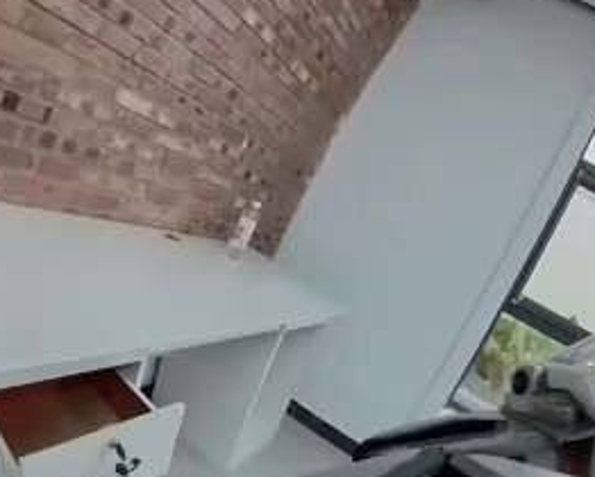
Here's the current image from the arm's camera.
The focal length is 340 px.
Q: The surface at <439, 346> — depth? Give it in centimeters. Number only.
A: 144.9
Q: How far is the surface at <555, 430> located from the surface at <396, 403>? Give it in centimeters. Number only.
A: 159.0
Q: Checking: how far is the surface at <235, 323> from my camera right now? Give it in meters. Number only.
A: 0.849
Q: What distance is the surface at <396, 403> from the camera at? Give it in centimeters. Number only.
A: 151.2
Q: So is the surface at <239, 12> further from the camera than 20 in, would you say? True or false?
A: True
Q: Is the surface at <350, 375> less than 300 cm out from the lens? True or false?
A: True
